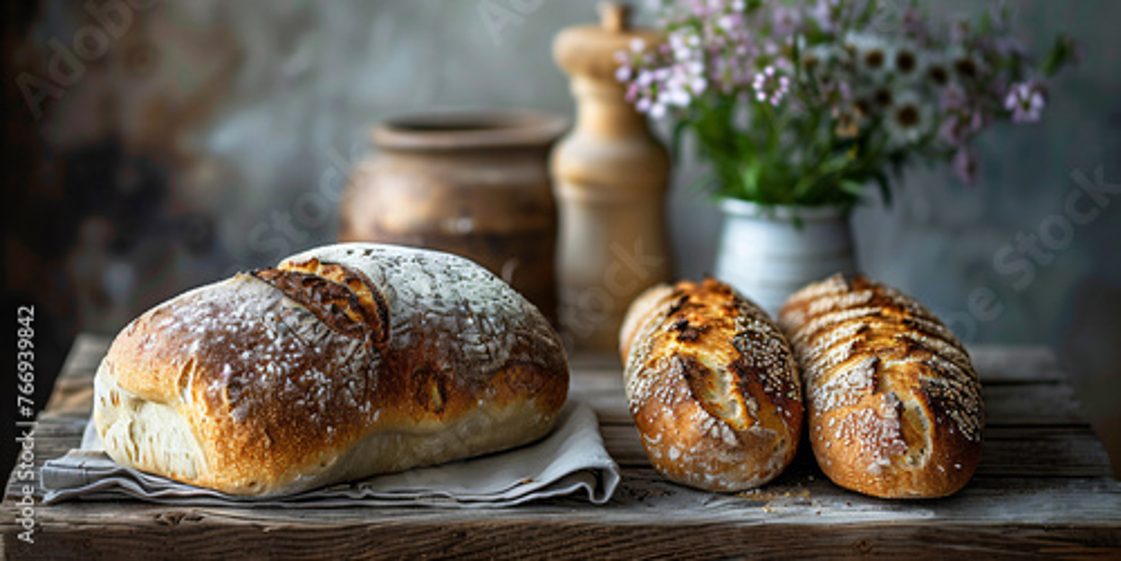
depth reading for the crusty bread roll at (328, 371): 81 cm
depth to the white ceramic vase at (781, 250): 104 cm
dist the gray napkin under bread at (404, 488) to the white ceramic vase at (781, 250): 34 cm
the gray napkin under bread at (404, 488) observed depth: 83 cm
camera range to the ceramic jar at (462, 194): 109 cm
